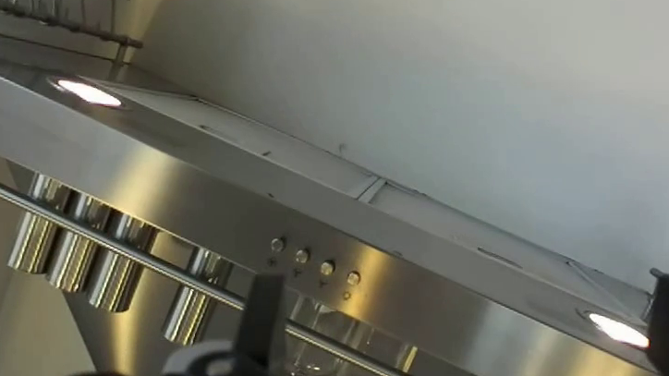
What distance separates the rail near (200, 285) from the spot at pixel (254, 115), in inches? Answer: 18.7 in.
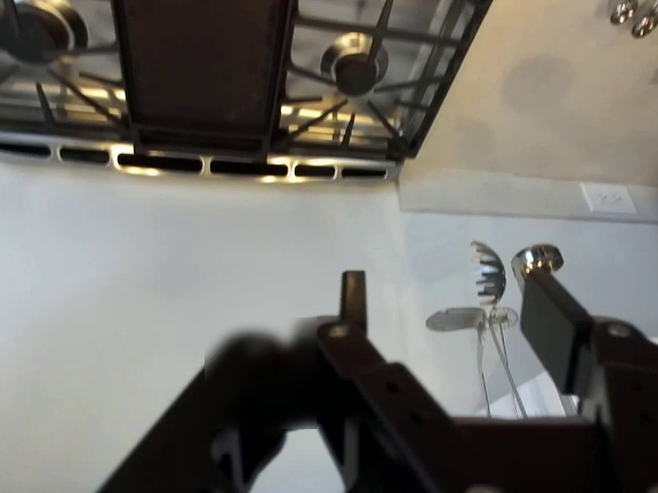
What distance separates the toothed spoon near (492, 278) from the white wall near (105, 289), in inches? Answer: 22.7 in.
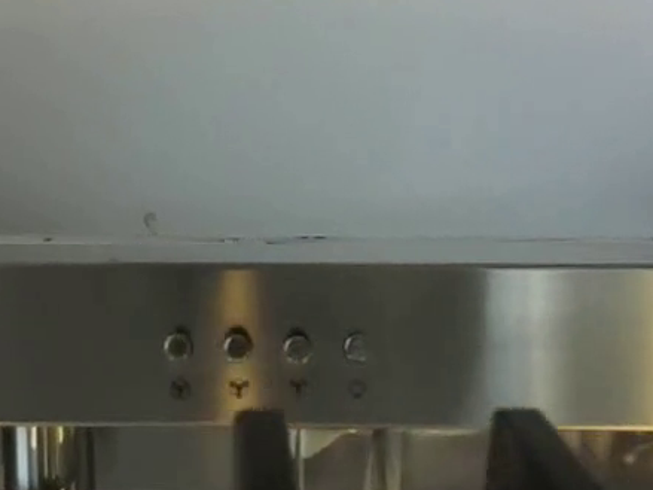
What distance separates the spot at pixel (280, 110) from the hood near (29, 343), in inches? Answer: 19.6 in.
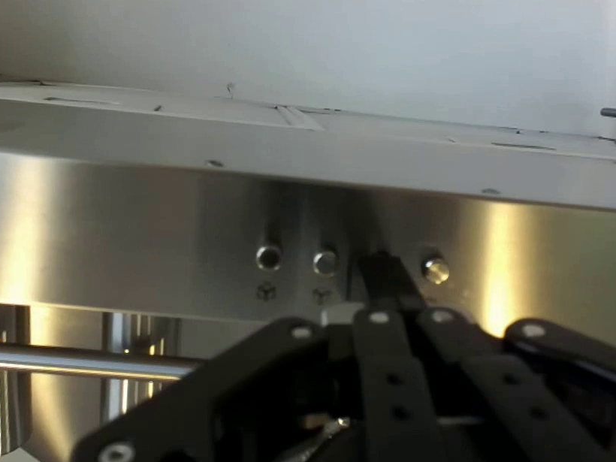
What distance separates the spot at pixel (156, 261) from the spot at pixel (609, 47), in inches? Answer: 25.1 in.
